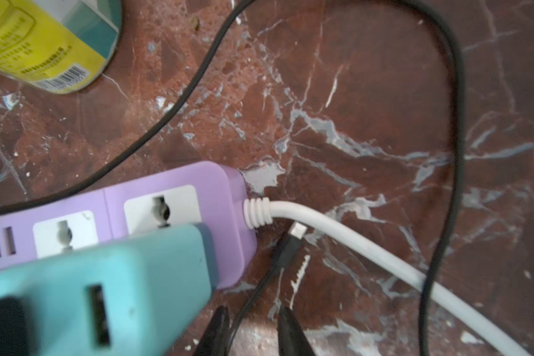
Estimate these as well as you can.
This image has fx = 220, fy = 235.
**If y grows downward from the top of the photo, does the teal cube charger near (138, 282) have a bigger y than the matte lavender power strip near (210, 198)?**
Yes

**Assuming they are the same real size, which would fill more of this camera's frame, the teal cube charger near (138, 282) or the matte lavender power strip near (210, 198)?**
The teal cube charger

